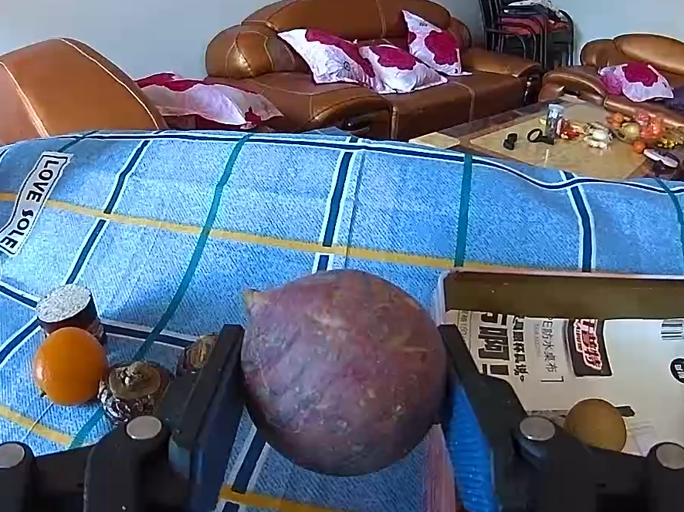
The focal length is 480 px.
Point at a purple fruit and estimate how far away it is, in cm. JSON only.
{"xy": [340, 355], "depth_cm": 8.9}
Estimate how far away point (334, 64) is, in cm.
212.9
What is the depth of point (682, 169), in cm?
147.4
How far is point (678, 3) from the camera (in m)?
2.835
